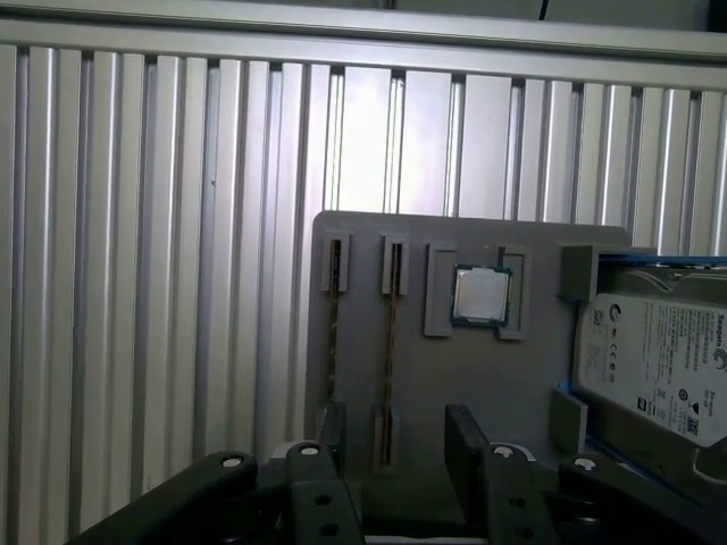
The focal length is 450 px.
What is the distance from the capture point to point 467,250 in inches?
11.17

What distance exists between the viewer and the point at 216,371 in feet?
0.96

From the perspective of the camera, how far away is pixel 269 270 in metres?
0.29

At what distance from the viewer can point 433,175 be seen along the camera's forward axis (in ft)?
0.96

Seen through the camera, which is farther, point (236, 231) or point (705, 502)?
point (236, 231)

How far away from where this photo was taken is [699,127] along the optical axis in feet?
0.97

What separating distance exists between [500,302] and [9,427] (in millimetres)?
328

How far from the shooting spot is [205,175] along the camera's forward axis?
0.953 feet

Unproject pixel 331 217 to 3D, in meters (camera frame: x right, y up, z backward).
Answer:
(-0.021, 0.038, -0.284)

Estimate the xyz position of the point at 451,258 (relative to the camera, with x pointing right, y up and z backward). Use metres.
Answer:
(0.054, 0.012, -0.279)

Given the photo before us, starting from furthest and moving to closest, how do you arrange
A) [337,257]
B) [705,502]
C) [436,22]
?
[436,22], [337,257], [705,502]

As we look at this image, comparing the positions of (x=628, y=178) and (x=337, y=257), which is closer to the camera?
(x=337, y=257)

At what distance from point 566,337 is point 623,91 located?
0.17 m

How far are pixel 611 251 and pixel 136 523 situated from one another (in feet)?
0.83

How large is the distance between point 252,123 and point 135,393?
0.19m

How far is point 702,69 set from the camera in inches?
11.54

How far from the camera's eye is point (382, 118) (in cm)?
29.0

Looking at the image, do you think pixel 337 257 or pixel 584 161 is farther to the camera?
pixel 584 161

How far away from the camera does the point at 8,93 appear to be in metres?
0.28

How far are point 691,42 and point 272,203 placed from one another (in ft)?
0.96

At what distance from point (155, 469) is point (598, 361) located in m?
0.29

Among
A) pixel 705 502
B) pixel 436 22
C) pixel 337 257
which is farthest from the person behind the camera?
pixel 436 22

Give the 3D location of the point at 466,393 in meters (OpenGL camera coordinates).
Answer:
(0.066, -0.075, -0.290)
